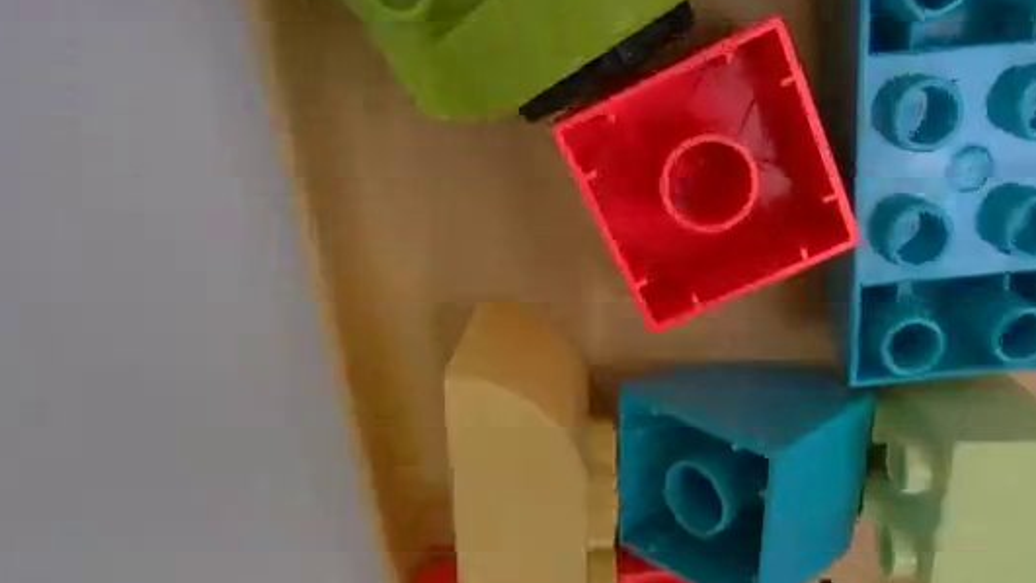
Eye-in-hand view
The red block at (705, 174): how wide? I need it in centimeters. 3.4 centimeters.
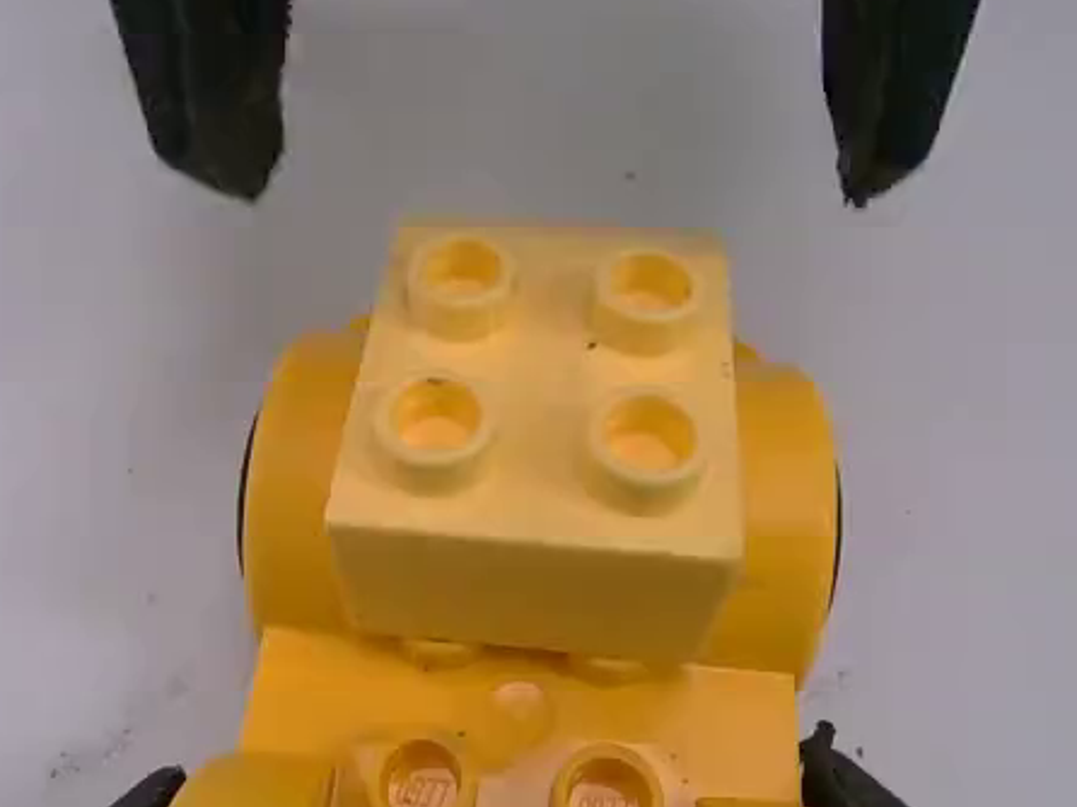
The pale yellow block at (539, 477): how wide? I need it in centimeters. 3.2 centimeters.
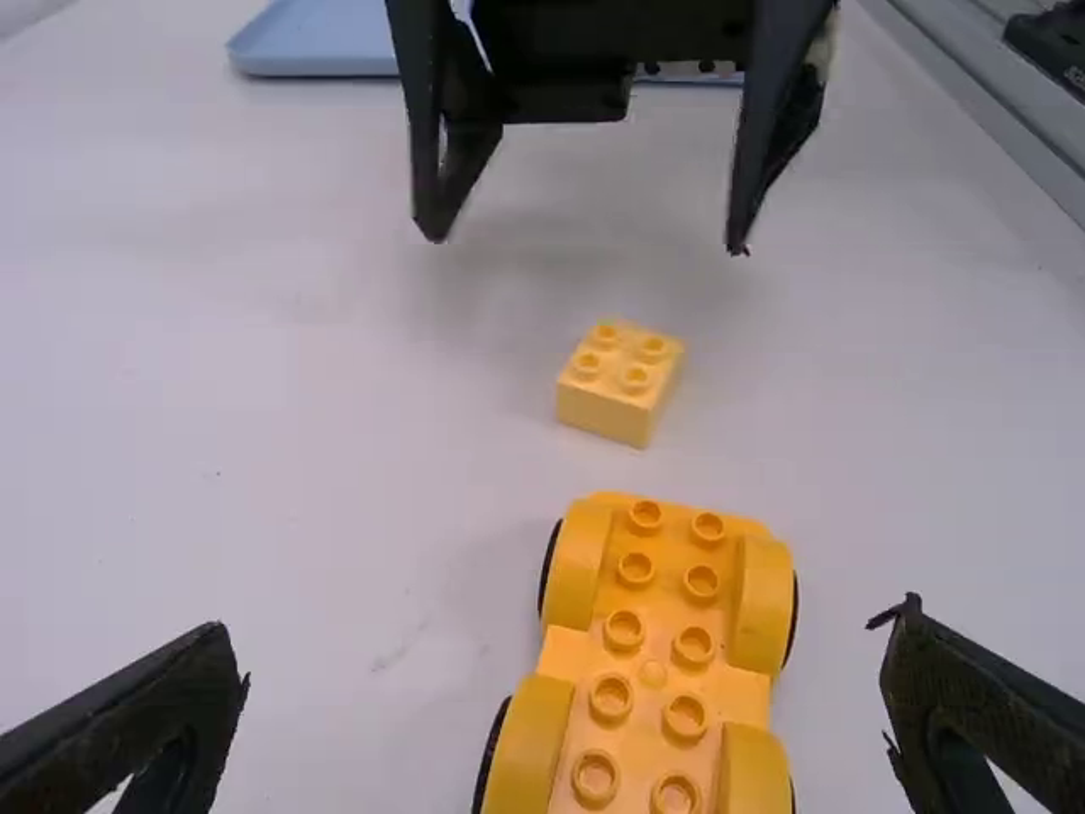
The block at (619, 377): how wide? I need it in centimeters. 3.5 centimeters.
